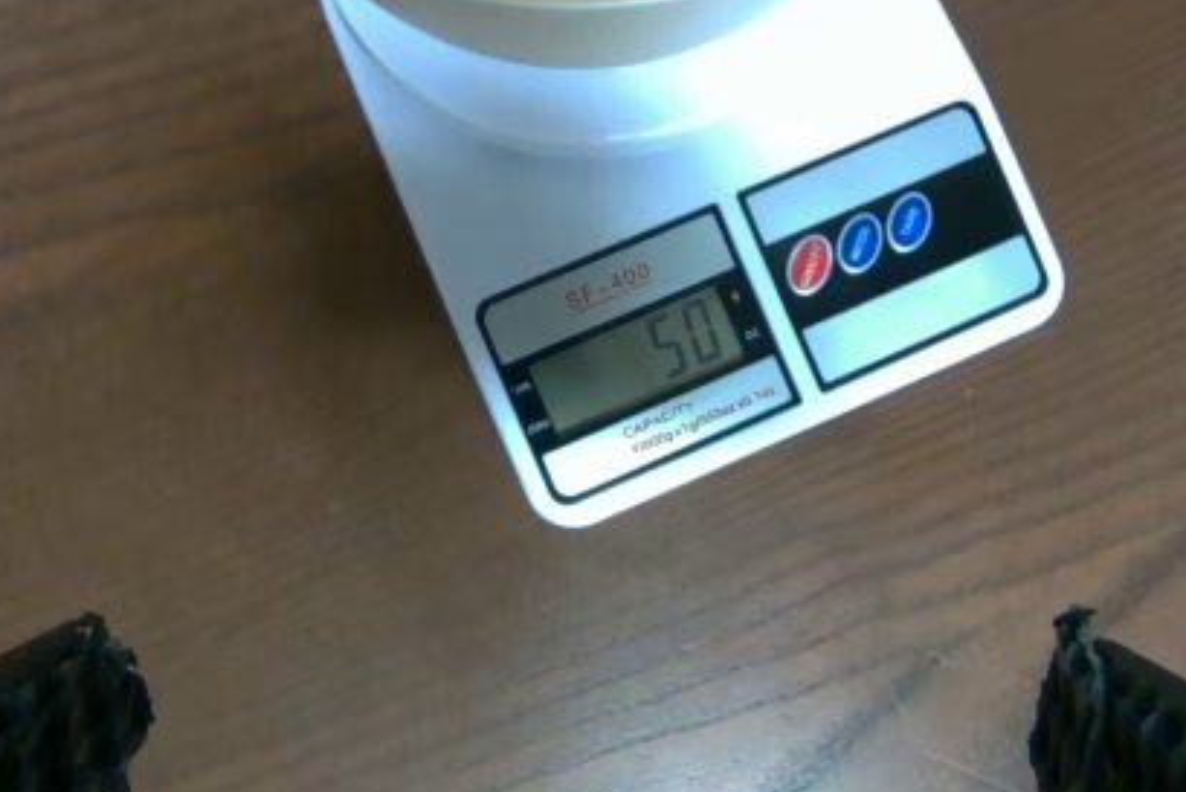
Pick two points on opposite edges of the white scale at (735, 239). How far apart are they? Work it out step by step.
Real size ≈ 15.1 cm
Edges: (426, 258), (953, 30)
Size in the image = √((953 − 426)² + (258 − 30)²) = 574 px
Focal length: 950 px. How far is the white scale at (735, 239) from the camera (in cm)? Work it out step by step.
Depth = focal length × real size ÷ size in the image = 950 × 15.1 ÷ 574 = 25.0 cm
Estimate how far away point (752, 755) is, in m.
0.244
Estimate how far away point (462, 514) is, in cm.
25.1
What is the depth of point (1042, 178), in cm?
26.8
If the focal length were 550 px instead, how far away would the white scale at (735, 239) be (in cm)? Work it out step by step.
Depth = focal length × real size ÷ size in the image = 550 × 15.1 ÷ 574 = 14.5 cm
